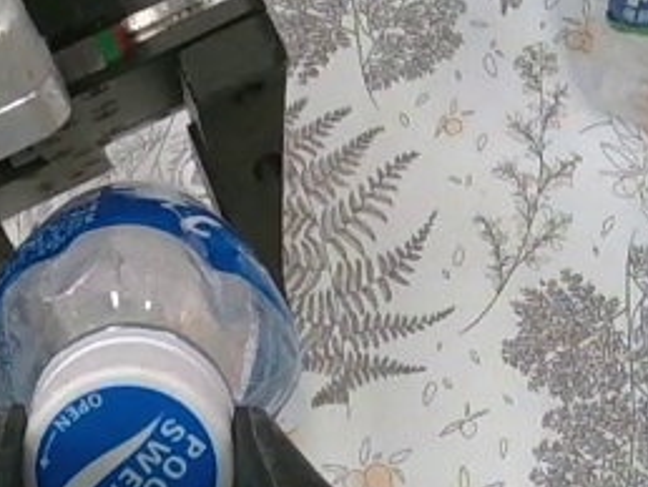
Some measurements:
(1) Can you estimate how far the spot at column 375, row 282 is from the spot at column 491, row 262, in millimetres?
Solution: 48 millimetres
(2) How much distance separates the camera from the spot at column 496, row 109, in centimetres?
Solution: 45.1 centimetres
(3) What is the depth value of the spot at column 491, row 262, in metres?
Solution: 0.431 metres
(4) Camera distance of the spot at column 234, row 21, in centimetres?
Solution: 21.1 centimetres
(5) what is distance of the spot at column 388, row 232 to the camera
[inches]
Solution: 17.4 inches
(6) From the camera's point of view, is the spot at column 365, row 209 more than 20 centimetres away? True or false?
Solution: True
